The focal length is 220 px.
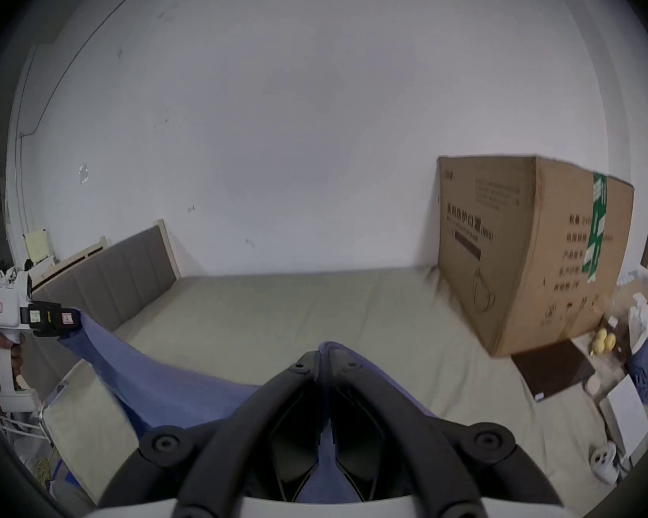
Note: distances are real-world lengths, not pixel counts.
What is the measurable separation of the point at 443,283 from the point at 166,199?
1.505 meters

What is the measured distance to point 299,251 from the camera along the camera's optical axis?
1.081m

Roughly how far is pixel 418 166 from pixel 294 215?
1.967ft

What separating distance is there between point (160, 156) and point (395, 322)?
145.3cm

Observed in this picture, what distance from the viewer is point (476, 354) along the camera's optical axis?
47.1cm

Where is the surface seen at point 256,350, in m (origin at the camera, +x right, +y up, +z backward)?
(-0.204, -0.275, -0.617)

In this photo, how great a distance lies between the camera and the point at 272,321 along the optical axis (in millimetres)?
748

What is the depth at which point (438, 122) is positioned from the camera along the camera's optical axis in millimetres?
751

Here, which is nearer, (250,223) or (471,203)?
(471,203)

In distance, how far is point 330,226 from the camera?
1.009 meters

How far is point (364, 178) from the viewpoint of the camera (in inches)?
35.63

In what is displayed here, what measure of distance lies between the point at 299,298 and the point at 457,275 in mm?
622

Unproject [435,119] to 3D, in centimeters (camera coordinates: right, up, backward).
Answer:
(47.2, 59.4, -74.9)

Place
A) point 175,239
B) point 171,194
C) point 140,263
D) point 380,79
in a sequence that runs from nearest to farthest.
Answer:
point 380,79, point 140,263, point 171,194, point 175,239

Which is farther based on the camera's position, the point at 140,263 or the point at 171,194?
the point at 171,194

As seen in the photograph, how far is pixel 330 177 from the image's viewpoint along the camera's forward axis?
36.35 inches

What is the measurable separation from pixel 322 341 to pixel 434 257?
0.703m

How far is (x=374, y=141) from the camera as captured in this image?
0.835 metres

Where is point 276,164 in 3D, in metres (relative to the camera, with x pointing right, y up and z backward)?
(-0.214, 0.425, -0.929)

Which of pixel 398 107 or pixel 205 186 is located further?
pixel 205 186

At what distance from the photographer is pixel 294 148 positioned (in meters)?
0.892

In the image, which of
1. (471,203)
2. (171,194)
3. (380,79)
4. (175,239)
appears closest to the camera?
(471,203)

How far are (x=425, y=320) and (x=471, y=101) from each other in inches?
37.56
